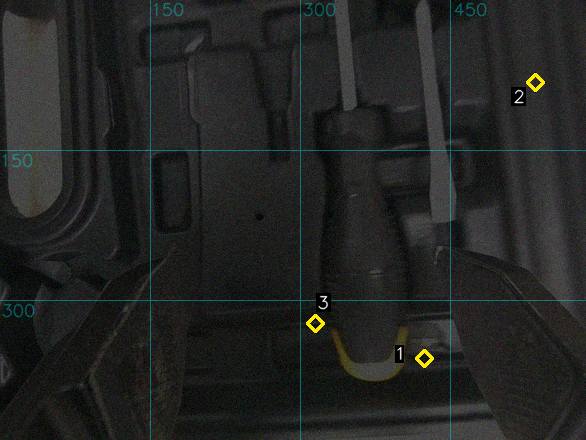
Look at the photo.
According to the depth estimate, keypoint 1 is 12 centimetres from the camera.
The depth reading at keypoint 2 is 11 centimetres.
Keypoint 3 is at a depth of 12 centimetres.
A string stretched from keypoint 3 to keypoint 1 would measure 4 centimetres.
